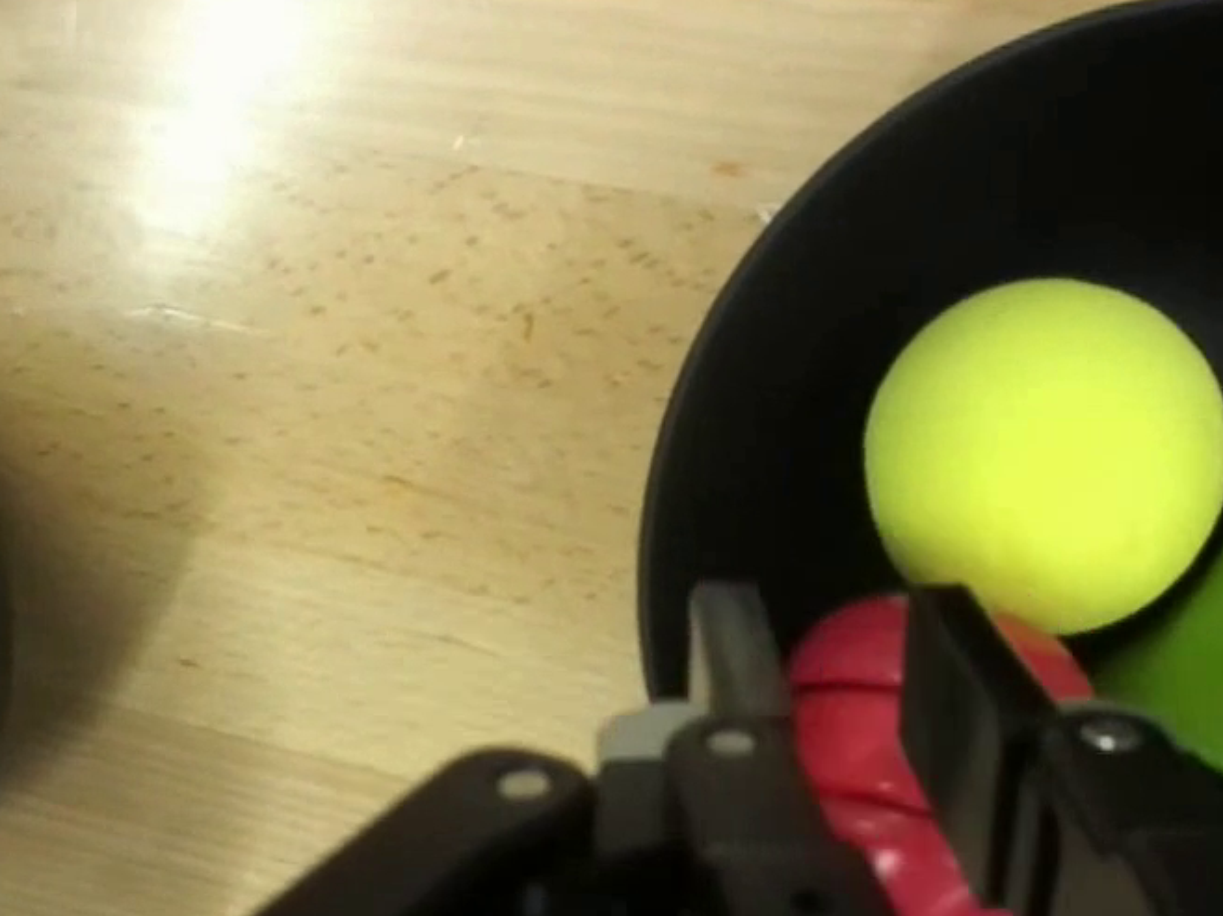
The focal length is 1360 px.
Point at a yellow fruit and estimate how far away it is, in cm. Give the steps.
Location: (1051, 405)
Opposite edges: (881, 386), (1219, 511)
Size in the image = sqrt((1219 - 881)**2 + (511 - 386)**2) = 360 px
Physical size ~ 5.9 cm
Distance = focal length * physical size / size in the image = 1360 * 5.9 / 360 = 22.3 cm
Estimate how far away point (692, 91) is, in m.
0.28
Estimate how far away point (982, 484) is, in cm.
22.2
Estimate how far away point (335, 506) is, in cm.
30.6
